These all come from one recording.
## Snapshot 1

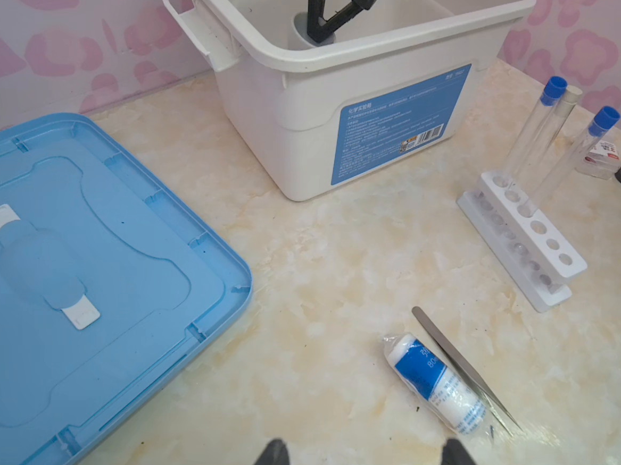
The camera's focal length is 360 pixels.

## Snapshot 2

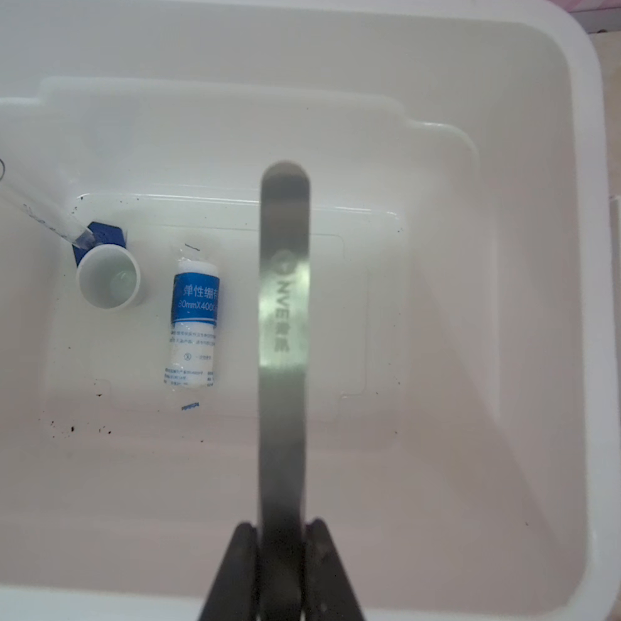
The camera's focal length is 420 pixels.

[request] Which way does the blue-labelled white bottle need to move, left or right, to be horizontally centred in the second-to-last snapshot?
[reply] left
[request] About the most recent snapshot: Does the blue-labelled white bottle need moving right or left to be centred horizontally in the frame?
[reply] right
